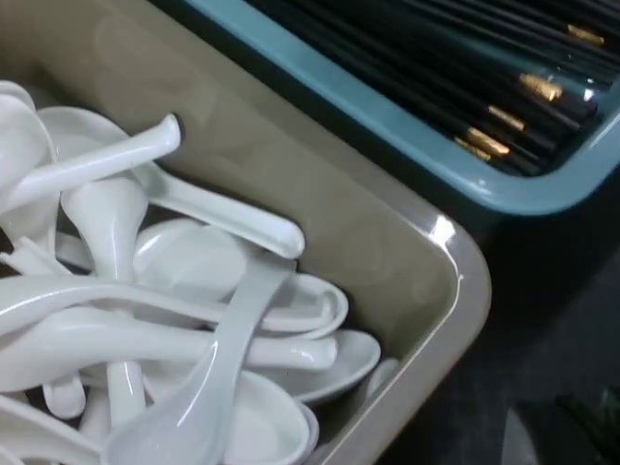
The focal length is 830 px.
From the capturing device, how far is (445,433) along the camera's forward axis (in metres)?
0.363

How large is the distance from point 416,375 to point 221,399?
77 mm

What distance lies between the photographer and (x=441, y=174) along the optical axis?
0.329 m

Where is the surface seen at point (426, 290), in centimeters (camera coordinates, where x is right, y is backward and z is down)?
(4.5, -32.4, 2.2)

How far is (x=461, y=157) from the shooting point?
33.1 centimetres

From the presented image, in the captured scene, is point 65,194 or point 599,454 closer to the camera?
point 599,454

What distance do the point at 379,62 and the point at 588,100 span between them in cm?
10.7

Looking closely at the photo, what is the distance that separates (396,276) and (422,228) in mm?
32

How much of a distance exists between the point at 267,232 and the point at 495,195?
0.094 metres

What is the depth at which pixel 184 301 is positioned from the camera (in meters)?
0.339

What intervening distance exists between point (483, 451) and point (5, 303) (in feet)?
0.682

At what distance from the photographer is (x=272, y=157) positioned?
0.346m

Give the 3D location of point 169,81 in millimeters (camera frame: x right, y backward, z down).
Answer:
(-61, -362, -66)

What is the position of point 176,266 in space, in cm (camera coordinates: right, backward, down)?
(-5.6, -35.0, 1.4)

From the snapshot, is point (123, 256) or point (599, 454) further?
point (123, 256)

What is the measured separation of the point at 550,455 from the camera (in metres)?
0.101

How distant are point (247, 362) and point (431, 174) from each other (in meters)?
0.104

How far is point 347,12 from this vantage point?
457 millimetres

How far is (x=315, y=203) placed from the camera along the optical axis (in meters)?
0.346

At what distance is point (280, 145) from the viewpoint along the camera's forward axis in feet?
1.112
